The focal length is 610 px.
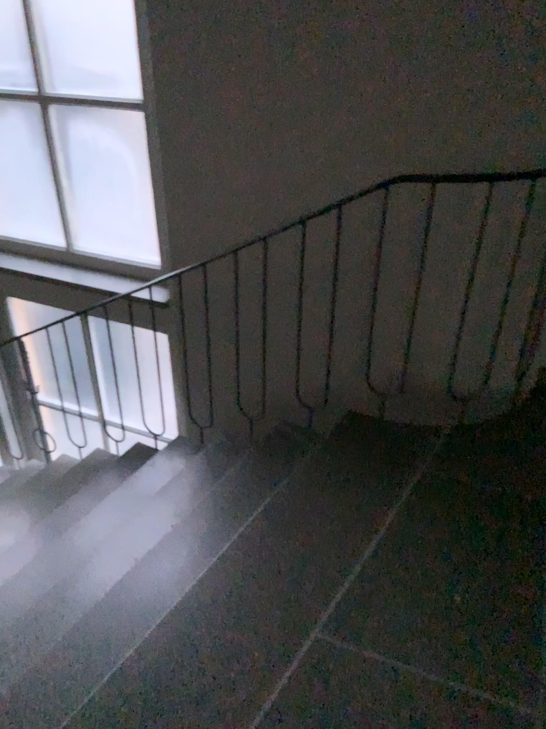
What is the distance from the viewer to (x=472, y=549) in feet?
5.83

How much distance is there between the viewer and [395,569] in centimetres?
172

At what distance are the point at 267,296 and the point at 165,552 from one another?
1.28 meters

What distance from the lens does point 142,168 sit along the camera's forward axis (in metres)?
3.07

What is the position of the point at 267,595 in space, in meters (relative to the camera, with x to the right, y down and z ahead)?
(-0.01, 0.64, 1.65)

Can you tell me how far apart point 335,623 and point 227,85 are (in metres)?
2.00

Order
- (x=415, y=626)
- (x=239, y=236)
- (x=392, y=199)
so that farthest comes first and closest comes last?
1. (x=239, y=236)
2. (x=392, y=199)
3. (x=415, y=626)

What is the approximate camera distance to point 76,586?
6.74ft

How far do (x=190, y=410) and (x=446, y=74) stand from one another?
6.38ft

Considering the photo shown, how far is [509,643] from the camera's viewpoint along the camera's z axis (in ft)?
4.99

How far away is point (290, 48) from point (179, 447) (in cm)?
182

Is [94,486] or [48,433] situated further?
[48,433]

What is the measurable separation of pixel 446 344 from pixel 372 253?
1.70 ft

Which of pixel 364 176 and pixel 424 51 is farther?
pixel 364 176

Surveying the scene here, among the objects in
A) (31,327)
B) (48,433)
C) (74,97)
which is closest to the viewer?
(74,97)

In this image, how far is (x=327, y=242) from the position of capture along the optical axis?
2.60 metres

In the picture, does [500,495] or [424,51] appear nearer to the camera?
[500,495]

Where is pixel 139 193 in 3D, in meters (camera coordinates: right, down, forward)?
(-0.68, -0.84, 3.15)

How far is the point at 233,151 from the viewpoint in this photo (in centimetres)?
257

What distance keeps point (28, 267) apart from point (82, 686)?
8.25ft

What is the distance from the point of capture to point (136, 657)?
1.49m

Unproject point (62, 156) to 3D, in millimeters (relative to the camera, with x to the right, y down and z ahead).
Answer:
(-1111, -1060, 3234)

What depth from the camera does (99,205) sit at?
10.8 ft
